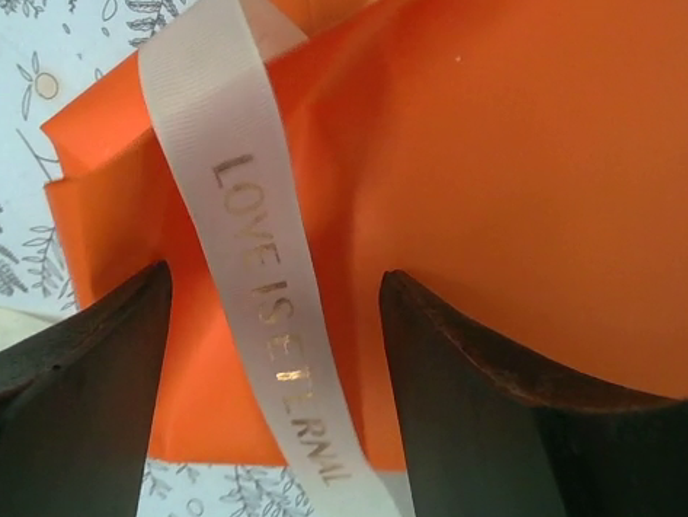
> Is the gripper positioned right of where the orange paper near x=515, y=130 is?
Nope
> Horizontally in the photo, is the path from the orange paper near x=515, y=130 to the cream ribbon near x=208, y=93 to the right or to the left?
Left
> If the gripper moves 6 cm straight forward, do its fingertips overshoot the position level with the orange paper near x=515, y=130?
Yep
